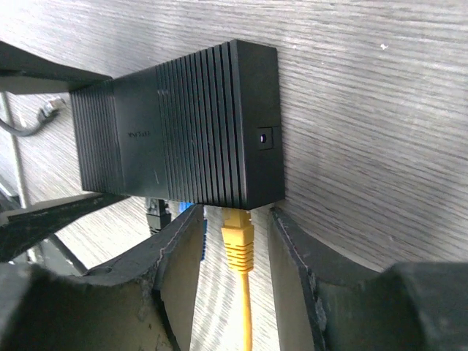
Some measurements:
**Is the fingertip distance to the black TP-Link switch at (179, 133) shorter than 2.6 centimetres?**
Nope

**What is the fingertip distance to the yellow plug at (238, 229)?**
approx 1.0 centimetres

